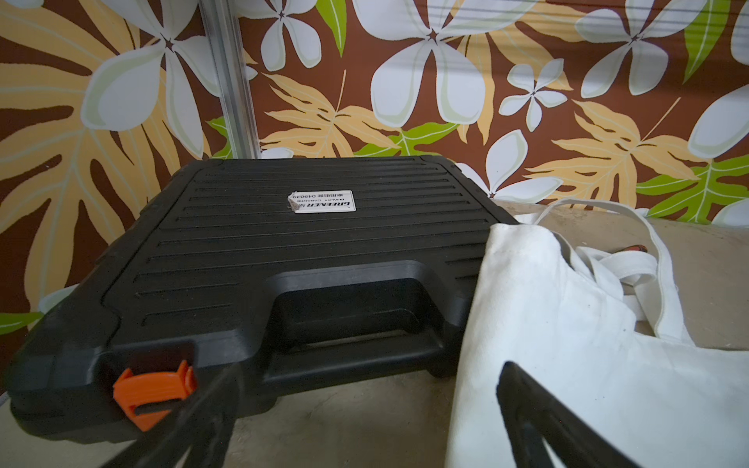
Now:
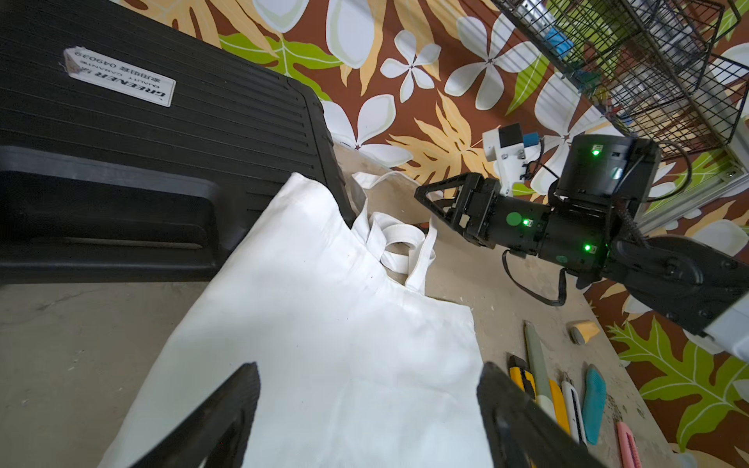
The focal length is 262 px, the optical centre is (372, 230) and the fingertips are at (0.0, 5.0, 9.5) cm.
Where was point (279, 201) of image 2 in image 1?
[495, 258]
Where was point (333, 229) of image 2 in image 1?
[561, 275]
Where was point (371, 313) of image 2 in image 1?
[629, 385]
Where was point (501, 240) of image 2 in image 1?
out of view
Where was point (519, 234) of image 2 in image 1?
out of view
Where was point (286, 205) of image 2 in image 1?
[507, 259]
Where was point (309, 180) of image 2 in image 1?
[517, 226]
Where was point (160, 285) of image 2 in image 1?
[384, 380]
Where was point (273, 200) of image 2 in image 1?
[485, 259]
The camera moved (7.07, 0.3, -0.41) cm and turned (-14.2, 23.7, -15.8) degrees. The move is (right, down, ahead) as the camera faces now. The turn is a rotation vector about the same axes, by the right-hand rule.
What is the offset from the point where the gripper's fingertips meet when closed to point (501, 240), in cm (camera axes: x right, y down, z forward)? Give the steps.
In image 1: out of view, so can't triangulate
Depth ≈ 30.0 cm
Right of the camera = (x − centre x) × depth ÷ focal length = (501 − 372) × 30.0 ÷ 262 = 14.8 cm
Down from the camera = (y − centre y) × depth ÷ focal length = (240 − 230) × 30.0 ÷ 262 = 1.1 cm
From the fingertips = (right, down, depth) − fingertips = (14.8, 1.1, 30.0) − (0.0, 5.0, 9.5) = (14.8, -3.9, 20.5) cm
If I closed now, would that point be between the fingertips? no
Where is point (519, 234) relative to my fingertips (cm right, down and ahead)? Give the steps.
In image 1: out of view, so can't triangulate
Depth ≈ 28.5 cm
Right of the camera = (x − centre x) × depth ÷ focal length = (519 − 372) × 28.5 ÷ 262 = 16.0 cm
Down from the camera = (y − centre y) × depth ÷ focal length = (234 − 230) × 28.5 ÷ 262 = 0.4 cm
From the fingertips = (right, down, depth) − fingertips = (16.0, 0.4, 28.5) − (0.0, 5.0, 9.5) = (16.0, -4.6, 19.0) cm
If I closed now, would that point be between the fingertips? no
